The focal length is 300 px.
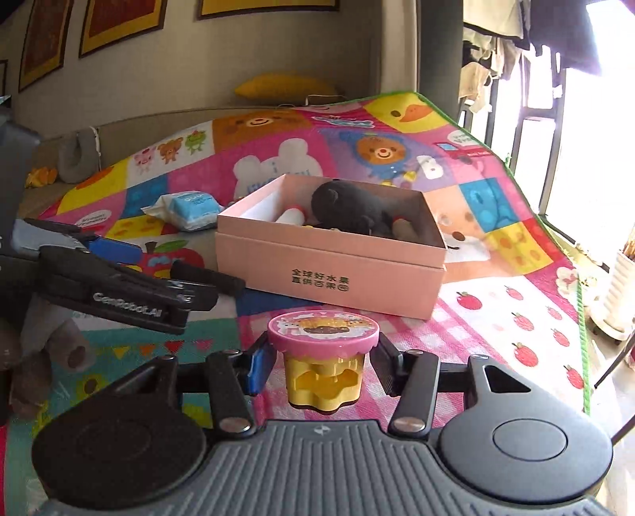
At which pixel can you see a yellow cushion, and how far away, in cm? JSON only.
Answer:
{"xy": [285, 85], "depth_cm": 94.1}

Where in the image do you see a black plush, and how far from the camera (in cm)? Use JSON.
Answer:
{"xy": [349, 204], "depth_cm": 33.4}

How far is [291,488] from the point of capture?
0.130 feet

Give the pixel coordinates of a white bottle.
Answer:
(289, 217)

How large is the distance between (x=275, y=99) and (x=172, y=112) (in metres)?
0.471

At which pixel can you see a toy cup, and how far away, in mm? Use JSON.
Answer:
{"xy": [322, 349], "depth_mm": 104}

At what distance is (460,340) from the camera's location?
0.220 metres

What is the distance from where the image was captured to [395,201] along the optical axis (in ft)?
1.272

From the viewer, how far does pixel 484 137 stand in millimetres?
2980

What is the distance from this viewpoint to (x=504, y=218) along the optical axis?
0.441m

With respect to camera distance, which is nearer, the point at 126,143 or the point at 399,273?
the point at 399,273

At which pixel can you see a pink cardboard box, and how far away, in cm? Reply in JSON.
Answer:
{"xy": [318, 273], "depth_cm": 24.2}

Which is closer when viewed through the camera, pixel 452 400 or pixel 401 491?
pixel 401 491

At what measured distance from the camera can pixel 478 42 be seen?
1.406 meters

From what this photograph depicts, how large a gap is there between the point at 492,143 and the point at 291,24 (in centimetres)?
291.9

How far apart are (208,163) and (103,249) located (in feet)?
1.101

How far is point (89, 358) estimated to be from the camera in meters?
0.165

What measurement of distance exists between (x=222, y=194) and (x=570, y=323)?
1.793 feet

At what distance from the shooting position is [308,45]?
41.58 inches

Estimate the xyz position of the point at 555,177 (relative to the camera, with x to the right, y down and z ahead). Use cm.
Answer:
(204.5, -80.0, 190.2)

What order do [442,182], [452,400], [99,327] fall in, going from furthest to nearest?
1. [442,182]
2. [99,327]
3. [452,400]

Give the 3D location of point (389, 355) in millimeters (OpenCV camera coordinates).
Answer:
(25, 32, 106)
